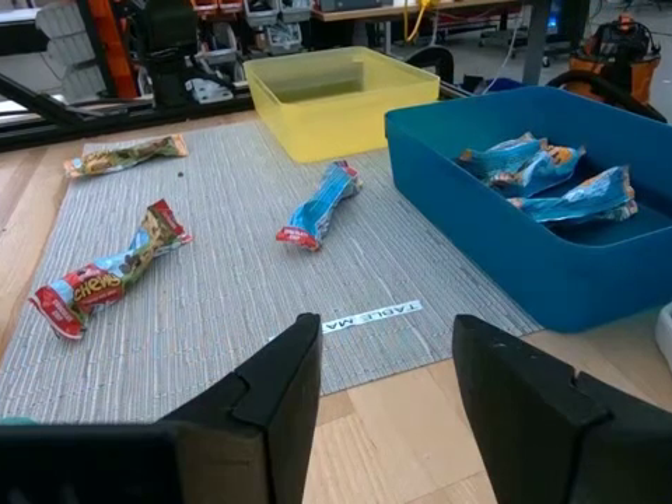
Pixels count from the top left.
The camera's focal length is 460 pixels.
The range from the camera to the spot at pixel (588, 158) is 41.8 centimeters.
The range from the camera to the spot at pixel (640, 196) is 37.6 centimeters.
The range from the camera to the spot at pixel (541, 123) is 46.3 centimeters.
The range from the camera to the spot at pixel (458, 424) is 21.9 centimeters.
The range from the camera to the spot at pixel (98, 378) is 26.3 centimeters.
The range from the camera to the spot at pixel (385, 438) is 21.6 centimeters.
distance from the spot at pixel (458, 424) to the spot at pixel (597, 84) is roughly 272.9 centimeters
